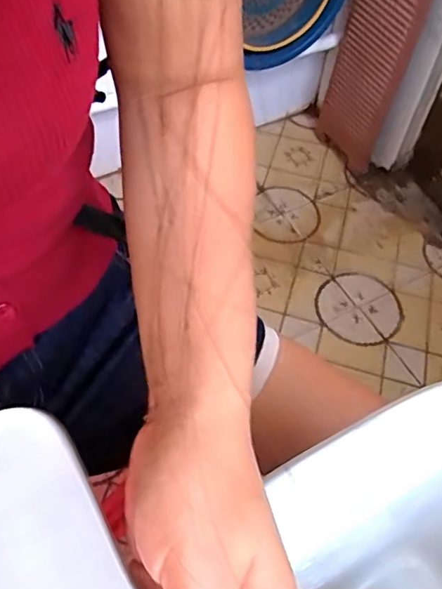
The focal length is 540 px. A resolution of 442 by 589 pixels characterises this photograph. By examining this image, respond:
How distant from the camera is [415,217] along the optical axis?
1.329 metres

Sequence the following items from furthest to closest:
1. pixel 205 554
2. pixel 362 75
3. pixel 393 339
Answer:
pixel 362 75
pixel 393 339
pixel 205 554

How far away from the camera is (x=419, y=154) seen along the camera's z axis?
1358 millimetres

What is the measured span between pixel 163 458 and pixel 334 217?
3.801 ft

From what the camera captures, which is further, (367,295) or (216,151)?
(367,295)

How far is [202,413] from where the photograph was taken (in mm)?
212

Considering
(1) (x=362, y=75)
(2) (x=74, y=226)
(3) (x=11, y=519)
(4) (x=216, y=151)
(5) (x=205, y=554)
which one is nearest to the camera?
(5) (x=205, y=554)

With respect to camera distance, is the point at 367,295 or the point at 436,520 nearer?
the point at 436,520

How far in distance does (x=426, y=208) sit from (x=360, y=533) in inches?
43.27

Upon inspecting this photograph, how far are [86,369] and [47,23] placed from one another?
0.291m

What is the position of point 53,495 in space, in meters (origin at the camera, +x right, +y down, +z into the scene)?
(-0.071, 0.085, 0.230)

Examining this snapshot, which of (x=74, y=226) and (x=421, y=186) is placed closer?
(x=74, y=226)

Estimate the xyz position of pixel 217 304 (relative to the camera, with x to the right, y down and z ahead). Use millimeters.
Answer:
(-2, 4, 239)

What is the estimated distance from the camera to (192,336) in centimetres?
22.9

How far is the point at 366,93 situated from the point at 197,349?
1189 mm

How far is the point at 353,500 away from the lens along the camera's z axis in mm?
365

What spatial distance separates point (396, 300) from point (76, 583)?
41.49 inches

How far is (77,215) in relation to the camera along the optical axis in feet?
1.140

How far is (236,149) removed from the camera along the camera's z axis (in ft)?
0.954

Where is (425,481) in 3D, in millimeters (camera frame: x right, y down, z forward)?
(128, 116, 342)

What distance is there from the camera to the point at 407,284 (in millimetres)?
1222

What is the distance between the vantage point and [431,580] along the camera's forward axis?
15.69 inches

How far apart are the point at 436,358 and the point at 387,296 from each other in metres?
0.165
